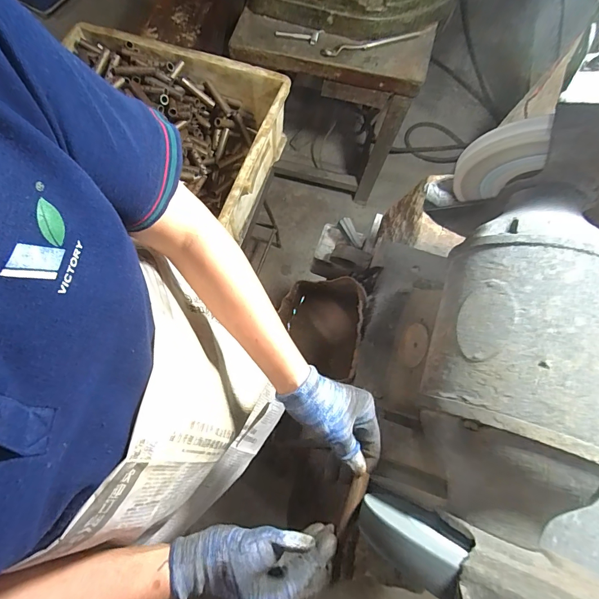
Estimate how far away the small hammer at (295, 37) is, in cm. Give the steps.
Opposite edges: (274, 36), (319, 36)
Actual span parallel to the image plane ~ 11.8 cm
Apparent span = 319 - 274 = 45 px
Focal length ~ 370 px
Depth = focal length * actual span / apparent span = 370 * 11.8 / 45 = 97.0 cm
